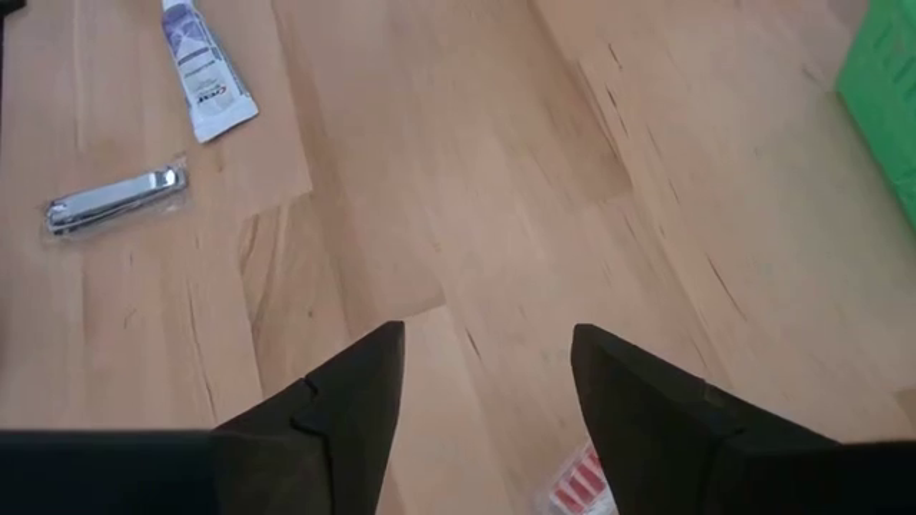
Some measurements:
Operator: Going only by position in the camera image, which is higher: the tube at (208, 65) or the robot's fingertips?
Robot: In the camera image, the tube at (208, 65) appears higher than the robot's fingertips.
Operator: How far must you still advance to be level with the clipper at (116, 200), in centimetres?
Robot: Close to 14.3 centimetres.
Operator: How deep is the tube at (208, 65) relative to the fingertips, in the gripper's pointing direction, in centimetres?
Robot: 18.2 centimetres along the approach axis.
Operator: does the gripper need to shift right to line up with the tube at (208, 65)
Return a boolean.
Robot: False
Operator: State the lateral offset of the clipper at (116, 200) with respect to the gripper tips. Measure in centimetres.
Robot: Roughly 18.9 centimetres to the left.
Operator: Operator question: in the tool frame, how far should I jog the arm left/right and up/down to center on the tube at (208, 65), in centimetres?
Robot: The gripper should go 14.7 centimetres to the left and 6.7 centimetres up.
